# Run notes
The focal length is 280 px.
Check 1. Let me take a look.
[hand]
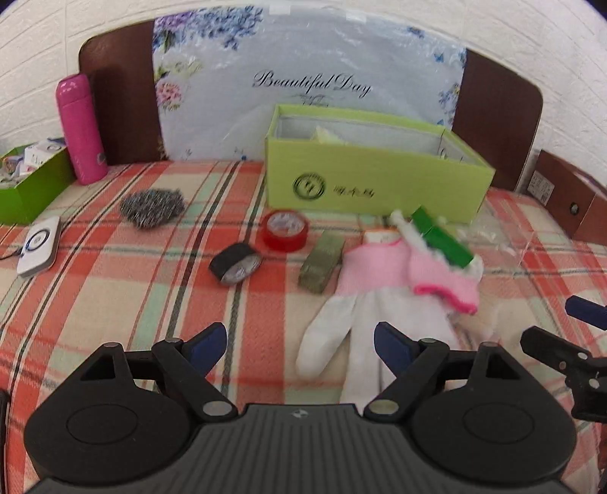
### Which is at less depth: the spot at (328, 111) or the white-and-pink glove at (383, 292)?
It looks like the white-and-pink glove at (383, 292) is nearer.

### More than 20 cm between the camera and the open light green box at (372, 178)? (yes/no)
yes

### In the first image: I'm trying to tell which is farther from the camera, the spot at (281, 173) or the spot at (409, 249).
It would be the spot at (281, 173).

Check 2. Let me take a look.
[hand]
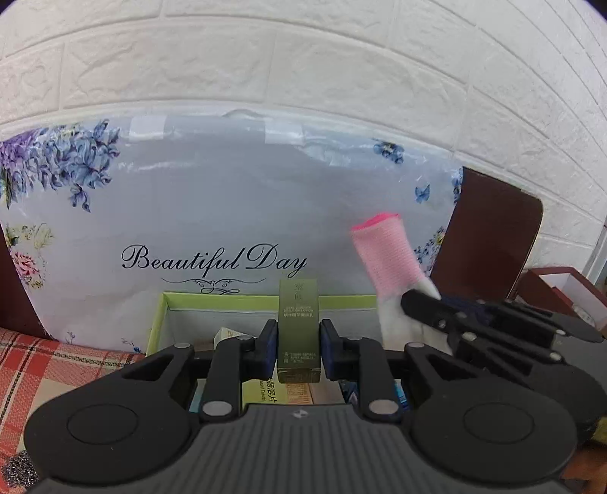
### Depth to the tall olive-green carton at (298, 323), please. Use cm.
It's 14.1 cm away.

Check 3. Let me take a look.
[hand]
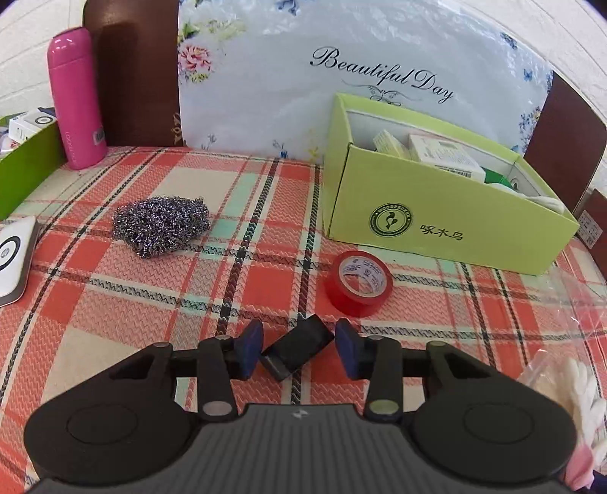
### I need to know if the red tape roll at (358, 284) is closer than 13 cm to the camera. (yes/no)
no

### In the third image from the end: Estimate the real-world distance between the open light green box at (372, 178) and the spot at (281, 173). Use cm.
Just about 9.9 cm.

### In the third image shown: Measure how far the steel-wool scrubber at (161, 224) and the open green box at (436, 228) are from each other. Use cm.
Best guess: 21.4 cm.

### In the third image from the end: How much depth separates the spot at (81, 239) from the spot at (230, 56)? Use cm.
Approximately 5.7 cm.

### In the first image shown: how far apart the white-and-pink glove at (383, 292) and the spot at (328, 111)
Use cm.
It's about 30.1 cm.

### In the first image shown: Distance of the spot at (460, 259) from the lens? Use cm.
Its depth is about 25.1 cm.

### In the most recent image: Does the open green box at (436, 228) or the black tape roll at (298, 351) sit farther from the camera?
That would be the open green box.

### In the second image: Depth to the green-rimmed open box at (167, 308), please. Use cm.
Maybe 25.2 cm.

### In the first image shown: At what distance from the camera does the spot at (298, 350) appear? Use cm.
I'd say 20.5 cm.

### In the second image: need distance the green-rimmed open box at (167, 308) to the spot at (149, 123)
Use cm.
Roughly 17.0 cm.

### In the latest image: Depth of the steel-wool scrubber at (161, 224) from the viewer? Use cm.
17.5 cm or so.

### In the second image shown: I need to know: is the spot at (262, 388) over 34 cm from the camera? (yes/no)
no

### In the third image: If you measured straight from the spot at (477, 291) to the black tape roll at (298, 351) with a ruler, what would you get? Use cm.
18.6 cm

